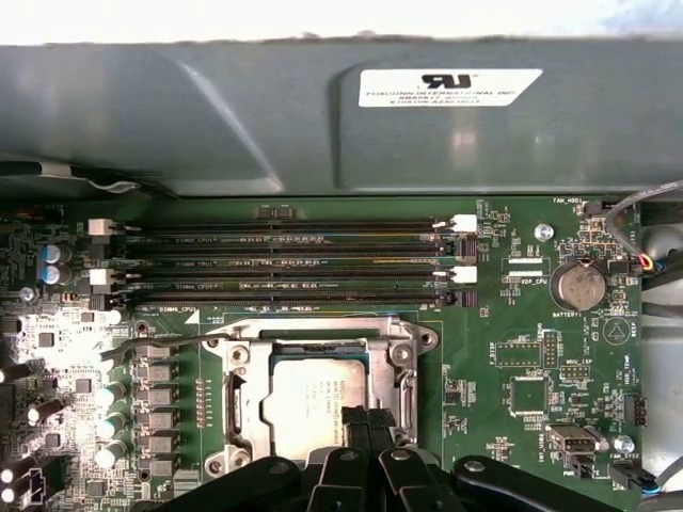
0.054 meters wide hole, the coin battery pass or not
Reply YES or NO.
YES
need distance the silvery cpu cover at [248, 400] to the green motherboard at [502, 353]
Measure in metres. A rough figure will do. Answer in a sentence.
It's about 0.11 meters.
